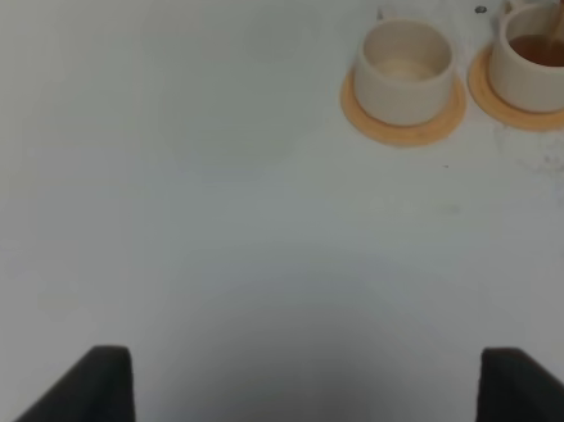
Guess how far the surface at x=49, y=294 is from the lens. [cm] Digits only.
39

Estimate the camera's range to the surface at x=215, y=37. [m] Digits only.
0.49

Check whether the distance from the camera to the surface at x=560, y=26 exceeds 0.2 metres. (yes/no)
yes

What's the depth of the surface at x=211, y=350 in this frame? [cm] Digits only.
37

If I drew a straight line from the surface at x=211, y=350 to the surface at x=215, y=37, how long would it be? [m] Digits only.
0.21

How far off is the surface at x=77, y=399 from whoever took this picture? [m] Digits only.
0.10

